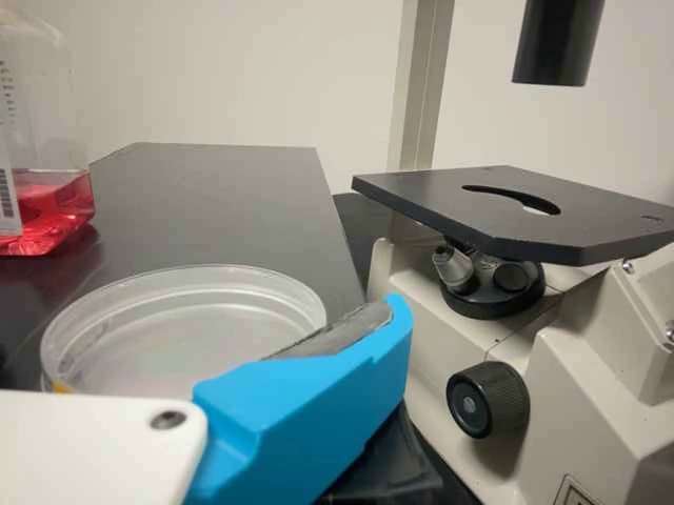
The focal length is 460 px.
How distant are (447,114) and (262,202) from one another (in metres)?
0.675

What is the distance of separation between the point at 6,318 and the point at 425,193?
0.255 meters

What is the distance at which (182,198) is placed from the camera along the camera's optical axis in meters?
0.380

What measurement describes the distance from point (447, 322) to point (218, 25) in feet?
2.656

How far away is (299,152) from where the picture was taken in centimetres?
61.4

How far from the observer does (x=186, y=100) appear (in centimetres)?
94.8

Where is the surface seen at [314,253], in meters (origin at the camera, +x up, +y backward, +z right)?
(-0.001, -0.280, -0.014)

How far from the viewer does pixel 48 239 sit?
0.261 metres

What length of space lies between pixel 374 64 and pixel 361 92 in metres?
0.058

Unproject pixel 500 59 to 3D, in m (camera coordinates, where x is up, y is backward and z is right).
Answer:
(0.368, -0.885, 0.312)

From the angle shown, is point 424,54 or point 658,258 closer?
point 658,258

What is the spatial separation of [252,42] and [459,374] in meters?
0.836

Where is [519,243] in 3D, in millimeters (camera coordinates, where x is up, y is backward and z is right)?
(4, -245, 97)

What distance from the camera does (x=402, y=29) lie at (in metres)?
0.402

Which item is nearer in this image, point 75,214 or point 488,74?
point 75,214

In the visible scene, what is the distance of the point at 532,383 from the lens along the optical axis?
27.5 centimetres

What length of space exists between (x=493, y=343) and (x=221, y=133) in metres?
0.819

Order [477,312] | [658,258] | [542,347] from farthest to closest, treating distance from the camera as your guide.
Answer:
[477,312] → [542,347] → [658,258]

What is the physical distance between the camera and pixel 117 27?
0.888m

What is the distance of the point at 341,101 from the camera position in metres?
0.975

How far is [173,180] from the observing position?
0.436 meters

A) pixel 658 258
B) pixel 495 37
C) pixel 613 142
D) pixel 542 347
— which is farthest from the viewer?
pixel 495 37

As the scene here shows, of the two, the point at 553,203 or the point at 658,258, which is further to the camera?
the point at 553,203
